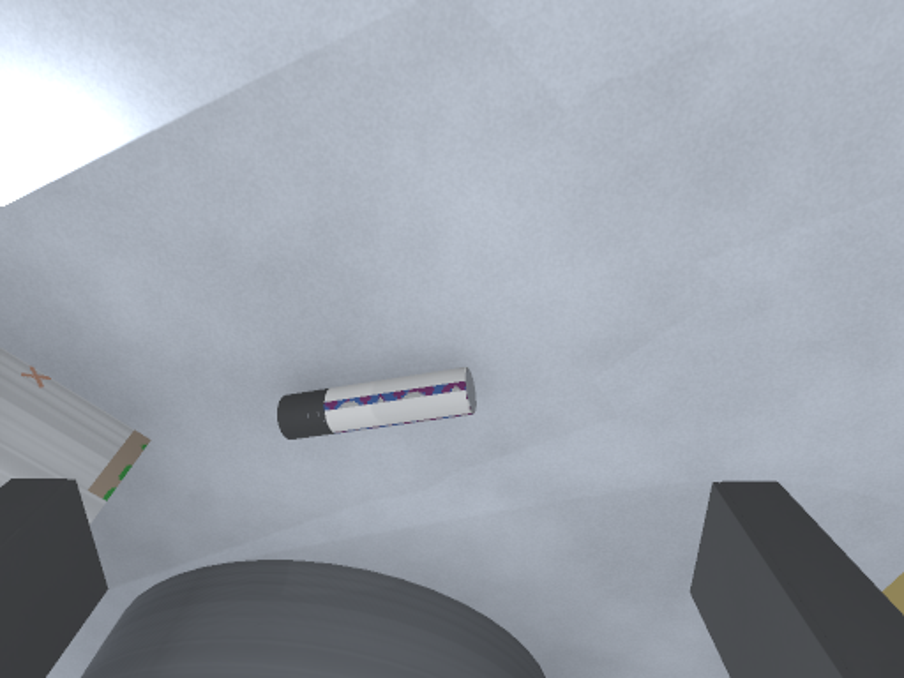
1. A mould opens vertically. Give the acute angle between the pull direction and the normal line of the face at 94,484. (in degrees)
90
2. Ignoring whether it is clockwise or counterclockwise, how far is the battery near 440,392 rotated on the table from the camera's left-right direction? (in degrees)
14
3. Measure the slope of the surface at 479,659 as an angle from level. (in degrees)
86
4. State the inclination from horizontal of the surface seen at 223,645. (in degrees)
87
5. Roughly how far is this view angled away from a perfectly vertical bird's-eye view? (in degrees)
34
